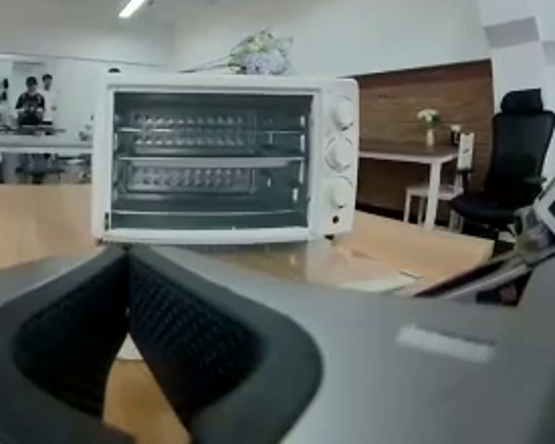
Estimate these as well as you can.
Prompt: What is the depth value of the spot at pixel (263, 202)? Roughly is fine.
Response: Around 0.56 m.

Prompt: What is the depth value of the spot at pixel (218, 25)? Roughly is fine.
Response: Around 4.49 m.

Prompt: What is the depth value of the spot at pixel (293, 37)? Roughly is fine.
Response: Around 3.64 m.

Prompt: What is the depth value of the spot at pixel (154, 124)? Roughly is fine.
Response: Around 0.43 m.

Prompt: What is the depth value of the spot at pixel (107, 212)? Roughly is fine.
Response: Around 0.41 m.

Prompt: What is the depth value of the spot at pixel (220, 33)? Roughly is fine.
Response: Around 4.49 m.

